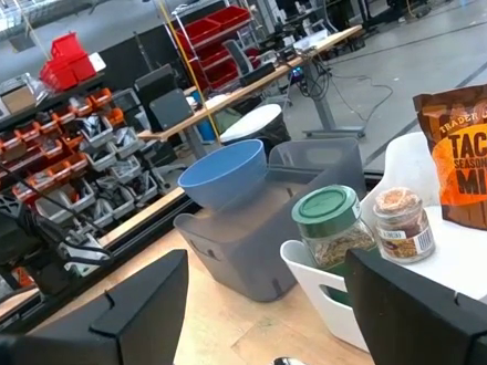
Input: right of the claw: the packet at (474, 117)?
Output: yes
Input: right of the claw: the bin at (301, 164)?
Output: yes
Input: Estimate how far from the lens the bin at (301, 164) is.
Output: Its depth is about 48.6 centimetres.
Input: What's the approach-axis offset to the packet from the fingertips?
Output: Roughly 17.6 centimetres ahead of the tips.
